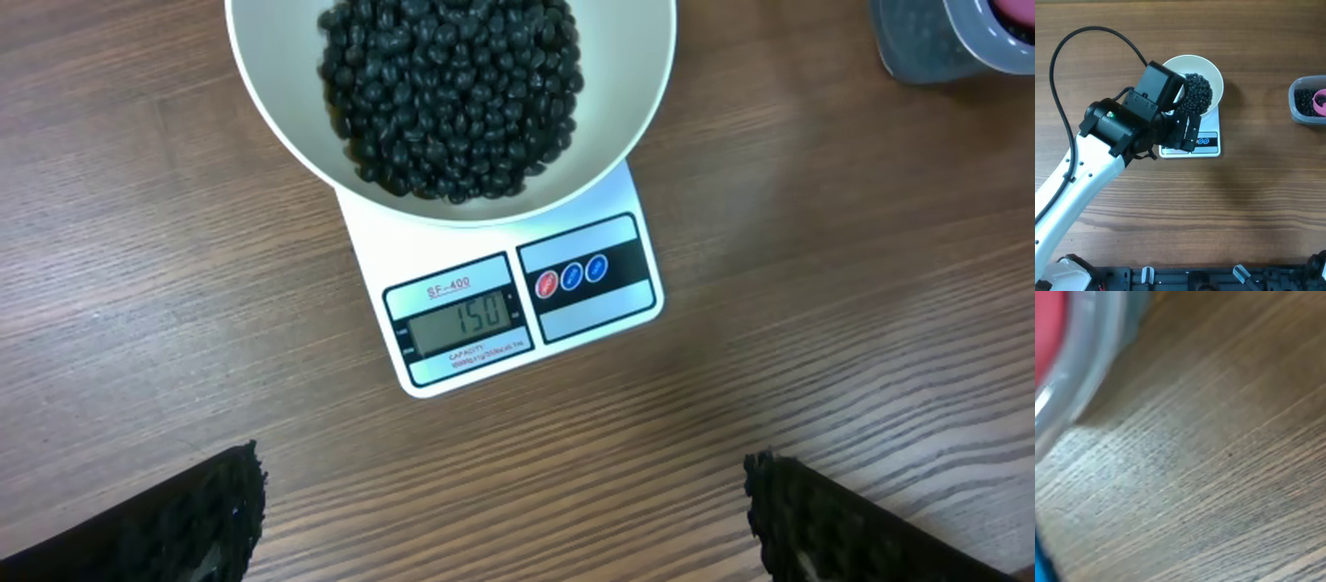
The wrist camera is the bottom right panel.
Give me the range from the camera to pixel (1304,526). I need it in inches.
Its depth is about 7.0 in.
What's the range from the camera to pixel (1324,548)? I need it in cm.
17.9 cm.
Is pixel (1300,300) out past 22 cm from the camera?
No
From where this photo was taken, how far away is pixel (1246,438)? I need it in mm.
Pixel (1246,438) sits about 175 mm away.
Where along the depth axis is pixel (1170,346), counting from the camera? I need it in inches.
It's about 6.8 in away.
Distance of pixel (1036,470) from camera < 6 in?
No
